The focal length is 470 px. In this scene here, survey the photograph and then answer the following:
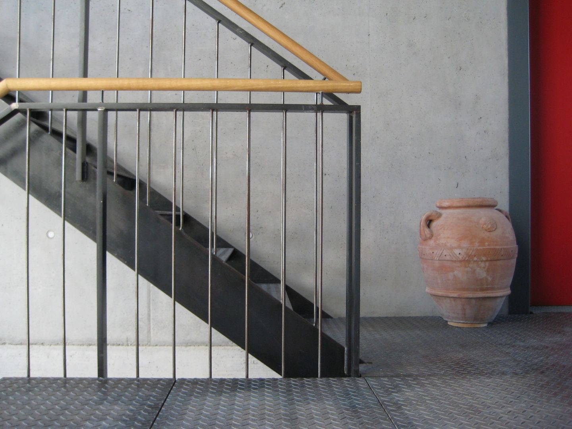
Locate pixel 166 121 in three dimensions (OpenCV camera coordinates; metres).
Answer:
(-0.86, -0.67, 3.42)

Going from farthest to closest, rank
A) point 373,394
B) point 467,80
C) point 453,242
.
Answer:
point 467,80, point 453,242, point 373,394

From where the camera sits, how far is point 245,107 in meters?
1.81

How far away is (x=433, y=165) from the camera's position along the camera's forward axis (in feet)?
11.6

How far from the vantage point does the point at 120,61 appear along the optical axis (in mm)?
3420

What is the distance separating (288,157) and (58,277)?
72.9 inches

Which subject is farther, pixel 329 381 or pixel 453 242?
pixel 453 242

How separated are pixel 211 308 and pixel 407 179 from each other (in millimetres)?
2078

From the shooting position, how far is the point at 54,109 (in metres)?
1.78

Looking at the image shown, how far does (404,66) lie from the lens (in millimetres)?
3533

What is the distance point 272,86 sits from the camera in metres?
1.74

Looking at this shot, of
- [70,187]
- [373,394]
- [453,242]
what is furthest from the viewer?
[453,242]

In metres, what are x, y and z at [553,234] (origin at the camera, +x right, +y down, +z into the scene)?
(2.10, 0.15, 3.71)

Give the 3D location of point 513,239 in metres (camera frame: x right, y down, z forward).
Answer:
(1.45, 0.16, 3.02)

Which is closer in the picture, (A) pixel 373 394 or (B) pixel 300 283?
(A) pixel 373 394

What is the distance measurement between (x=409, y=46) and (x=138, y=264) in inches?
104

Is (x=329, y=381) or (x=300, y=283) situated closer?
(x=329, y=381)

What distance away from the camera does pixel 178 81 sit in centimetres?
172

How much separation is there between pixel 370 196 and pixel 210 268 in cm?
189

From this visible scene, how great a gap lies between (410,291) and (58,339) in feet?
8.38

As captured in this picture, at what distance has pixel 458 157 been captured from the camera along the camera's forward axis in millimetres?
3551

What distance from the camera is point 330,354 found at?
2016 mm

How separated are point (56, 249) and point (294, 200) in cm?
173
